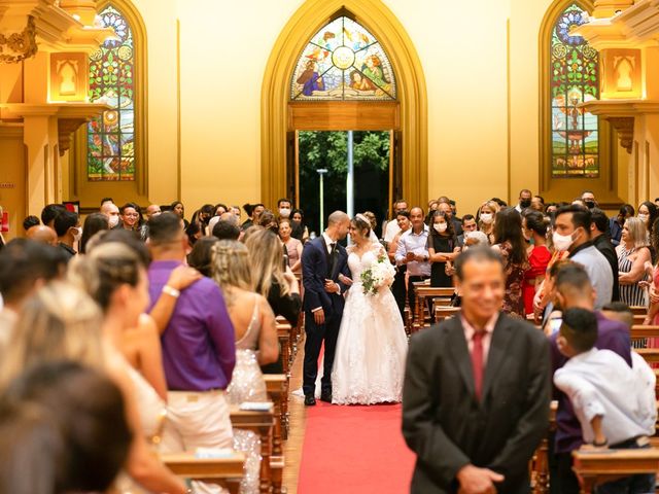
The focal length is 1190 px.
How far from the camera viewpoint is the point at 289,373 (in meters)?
12.6

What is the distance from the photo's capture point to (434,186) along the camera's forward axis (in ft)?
74.9

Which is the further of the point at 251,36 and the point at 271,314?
the point at 251,36

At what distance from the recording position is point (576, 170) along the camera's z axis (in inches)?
909

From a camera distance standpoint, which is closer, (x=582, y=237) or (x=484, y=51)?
(x=582, y=237)

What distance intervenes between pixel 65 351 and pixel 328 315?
30.4 ft

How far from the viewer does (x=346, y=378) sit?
12023 mm

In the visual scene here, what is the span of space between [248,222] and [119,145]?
6766 mm

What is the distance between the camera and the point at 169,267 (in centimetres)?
595

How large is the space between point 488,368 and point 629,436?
4.12 ft

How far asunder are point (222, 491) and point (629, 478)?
212 cm

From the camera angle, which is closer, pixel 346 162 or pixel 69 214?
pixel 69 214

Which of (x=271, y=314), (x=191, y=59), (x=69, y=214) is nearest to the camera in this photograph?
(x=271, y=314)

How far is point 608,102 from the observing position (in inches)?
703

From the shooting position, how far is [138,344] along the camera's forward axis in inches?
191

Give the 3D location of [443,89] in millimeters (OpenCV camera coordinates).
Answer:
(2179, -3026, 22812)

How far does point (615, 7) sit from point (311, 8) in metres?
6.18

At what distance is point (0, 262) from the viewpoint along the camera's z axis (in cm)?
448

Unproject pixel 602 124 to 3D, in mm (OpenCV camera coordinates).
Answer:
(5292, -2382, 23062)

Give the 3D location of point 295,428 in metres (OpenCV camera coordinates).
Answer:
(-0.31, 1.65, 10.80)

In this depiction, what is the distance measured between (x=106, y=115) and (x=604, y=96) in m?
9.74

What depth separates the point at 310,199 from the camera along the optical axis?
26.6m

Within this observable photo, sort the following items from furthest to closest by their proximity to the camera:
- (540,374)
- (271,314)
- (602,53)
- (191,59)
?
1. (191,59)
2. (602,53)
3. (271,314)
4. (540,374)
